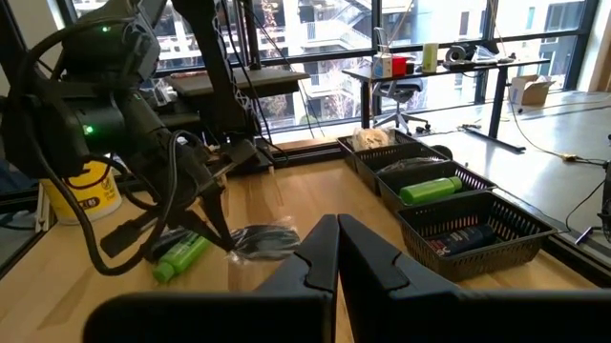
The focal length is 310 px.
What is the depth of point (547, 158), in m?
2.609
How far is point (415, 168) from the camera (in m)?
0.538
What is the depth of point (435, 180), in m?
0.505
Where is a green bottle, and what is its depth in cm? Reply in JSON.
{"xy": [425, 191], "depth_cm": 47.8}
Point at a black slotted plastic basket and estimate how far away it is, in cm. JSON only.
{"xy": [374, 158], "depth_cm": 64.1}
